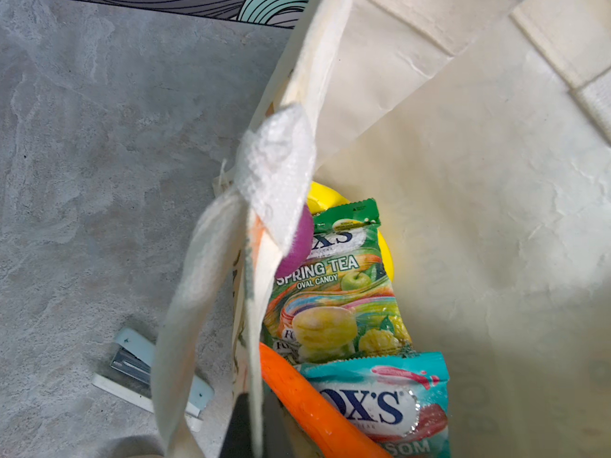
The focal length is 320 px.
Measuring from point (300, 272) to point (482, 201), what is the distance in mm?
143

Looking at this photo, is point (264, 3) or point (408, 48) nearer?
point (408, 48)

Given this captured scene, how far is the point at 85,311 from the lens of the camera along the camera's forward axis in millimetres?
280

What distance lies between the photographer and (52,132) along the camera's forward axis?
326 millimetres

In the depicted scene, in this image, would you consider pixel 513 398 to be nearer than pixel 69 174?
Yes

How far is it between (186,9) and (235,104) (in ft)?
0.630

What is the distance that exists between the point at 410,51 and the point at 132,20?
1.505 ft

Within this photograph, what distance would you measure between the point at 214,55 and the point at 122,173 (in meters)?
0.225

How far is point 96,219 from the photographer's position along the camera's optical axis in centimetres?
31.3

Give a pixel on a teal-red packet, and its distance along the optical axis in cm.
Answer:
(384, 406), 21.8 cm

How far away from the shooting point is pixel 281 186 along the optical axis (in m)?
0.085

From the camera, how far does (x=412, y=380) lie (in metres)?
0.217

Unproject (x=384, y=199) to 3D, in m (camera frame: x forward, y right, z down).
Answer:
(0.303, 0.068, -0.025)

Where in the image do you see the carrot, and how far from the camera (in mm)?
(335, 435), 204 mm

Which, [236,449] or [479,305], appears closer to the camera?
[236,449]

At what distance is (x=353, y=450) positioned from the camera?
203 mm

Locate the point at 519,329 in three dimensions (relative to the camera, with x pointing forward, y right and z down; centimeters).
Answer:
(26.3, 15.3, 6.9)

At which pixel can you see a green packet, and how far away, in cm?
(340, 298), 26.8 cm

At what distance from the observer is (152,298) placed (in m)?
0.308

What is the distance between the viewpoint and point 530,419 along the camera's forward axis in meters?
0.254
